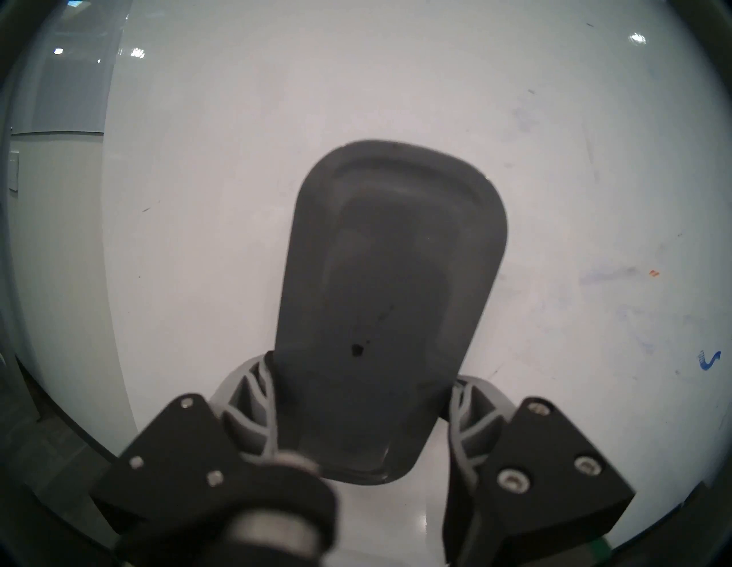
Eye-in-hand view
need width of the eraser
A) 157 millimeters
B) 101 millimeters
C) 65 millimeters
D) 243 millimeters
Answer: C
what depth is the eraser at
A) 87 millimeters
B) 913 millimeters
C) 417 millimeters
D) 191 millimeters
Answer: A
